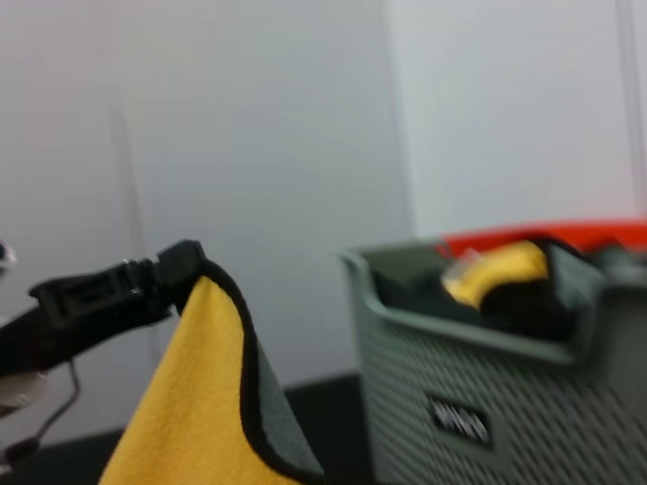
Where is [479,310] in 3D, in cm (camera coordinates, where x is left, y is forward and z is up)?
(-9.4, 38.4, -4.1)

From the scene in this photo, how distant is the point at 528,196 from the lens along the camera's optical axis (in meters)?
0.685

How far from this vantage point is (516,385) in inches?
12.71

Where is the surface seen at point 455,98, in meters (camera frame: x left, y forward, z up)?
(-0.160, 0.786, 0.187)

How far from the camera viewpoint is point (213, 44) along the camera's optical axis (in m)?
0.788

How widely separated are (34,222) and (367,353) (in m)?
0.453

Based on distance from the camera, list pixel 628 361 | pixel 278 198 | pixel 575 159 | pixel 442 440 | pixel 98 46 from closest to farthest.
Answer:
pixel 628 361 < pixel 442 440 < pixel 575 159 < pixel 98 46 < pixel 278 198

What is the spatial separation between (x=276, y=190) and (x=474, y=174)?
26.4 cm

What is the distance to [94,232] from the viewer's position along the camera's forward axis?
0.742 metres

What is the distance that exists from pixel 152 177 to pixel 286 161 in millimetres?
182

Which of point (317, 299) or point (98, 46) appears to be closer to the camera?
point (98, 46)

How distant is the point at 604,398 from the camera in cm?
27.6

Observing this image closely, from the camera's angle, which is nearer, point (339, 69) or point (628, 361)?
point (628, 361)

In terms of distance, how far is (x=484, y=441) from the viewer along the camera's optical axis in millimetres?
353

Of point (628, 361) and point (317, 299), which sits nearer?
point (628, 361)

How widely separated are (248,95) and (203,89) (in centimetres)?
6.0

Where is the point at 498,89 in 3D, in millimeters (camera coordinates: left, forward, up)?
(-193, 706, 178)

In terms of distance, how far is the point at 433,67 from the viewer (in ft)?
2.691

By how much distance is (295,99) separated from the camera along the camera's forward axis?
84.4cm

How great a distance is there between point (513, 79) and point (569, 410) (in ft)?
1.562

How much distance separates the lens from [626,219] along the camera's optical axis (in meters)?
0.567

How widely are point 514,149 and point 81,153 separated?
1.649 feet

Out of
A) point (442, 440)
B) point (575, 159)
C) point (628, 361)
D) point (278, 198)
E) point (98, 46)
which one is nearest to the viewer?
point (628, 361)
